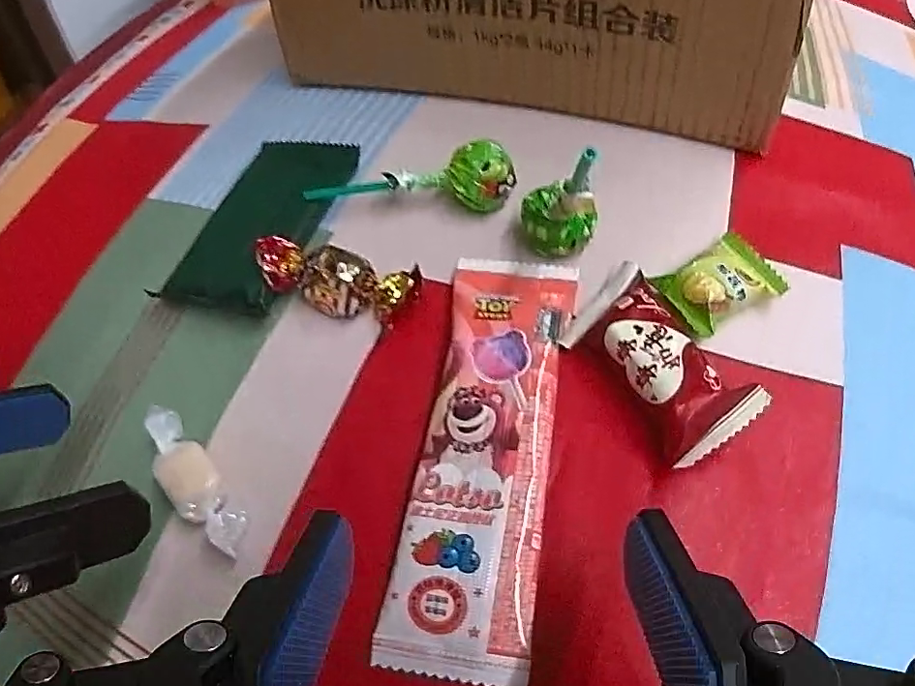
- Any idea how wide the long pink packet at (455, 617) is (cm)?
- 3.4 cm.
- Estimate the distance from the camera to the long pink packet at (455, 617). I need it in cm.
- 13.9 cm.
